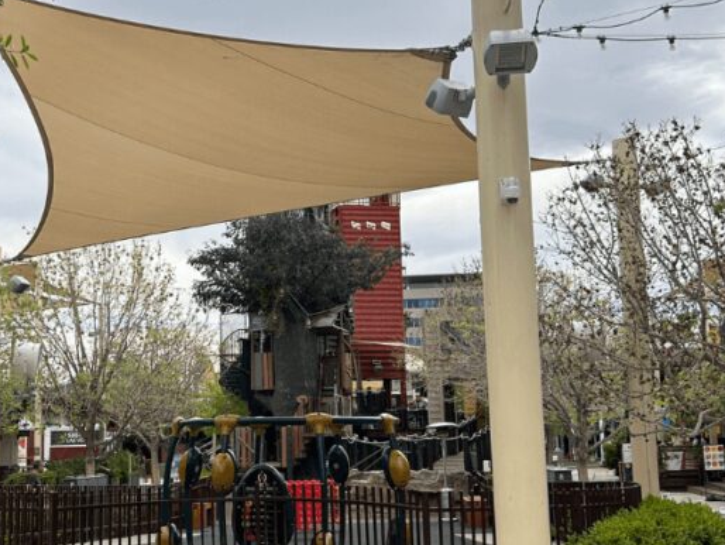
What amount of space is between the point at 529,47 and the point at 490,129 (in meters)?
0.66

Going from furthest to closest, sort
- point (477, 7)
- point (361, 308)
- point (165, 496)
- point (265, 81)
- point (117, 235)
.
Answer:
point (361, 308)
point (117, 235)
point (165, 496)
point (265, 81)
point (477, 7)

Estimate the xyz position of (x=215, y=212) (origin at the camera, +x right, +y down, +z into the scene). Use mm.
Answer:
(-1873, -761, 12304)

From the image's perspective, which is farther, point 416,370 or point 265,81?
point 416,370

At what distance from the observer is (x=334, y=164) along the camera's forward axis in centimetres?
1088

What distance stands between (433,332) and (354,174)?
25799mm

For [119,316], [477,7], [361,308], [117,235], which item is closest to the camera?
[477,7]

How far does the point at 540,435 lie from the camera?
6.26 metres

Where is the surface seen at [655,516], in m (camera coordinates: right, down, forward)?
(2.72, 2.30, 9.62)

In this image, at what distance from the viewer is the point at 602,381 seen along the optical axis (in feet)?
44.0

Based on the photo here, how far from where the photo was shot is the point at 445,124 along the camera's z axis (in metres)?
9.69

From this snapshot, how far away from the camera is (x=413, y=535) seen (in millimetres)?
9521

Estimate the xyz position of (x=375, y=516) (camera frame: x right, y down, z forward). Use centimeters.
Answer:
(13, 261, 1058)

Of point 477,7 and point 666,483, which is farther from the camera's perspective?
point 666,483

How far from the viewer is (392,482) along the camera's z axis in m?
10.9

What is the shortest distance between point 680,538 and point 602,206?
5470 mm

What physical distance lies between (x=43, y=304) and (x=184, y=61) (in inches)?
561

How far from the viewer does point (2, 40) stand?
139 inches

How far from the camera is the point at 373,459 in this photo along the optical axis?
65.0 ft

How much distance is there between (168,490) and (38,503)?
71.0 inches

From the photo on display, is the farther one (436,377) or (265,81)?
(436,377)

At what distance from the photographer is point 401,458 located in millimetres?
10914

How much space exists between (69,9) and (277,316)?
54.3 ft
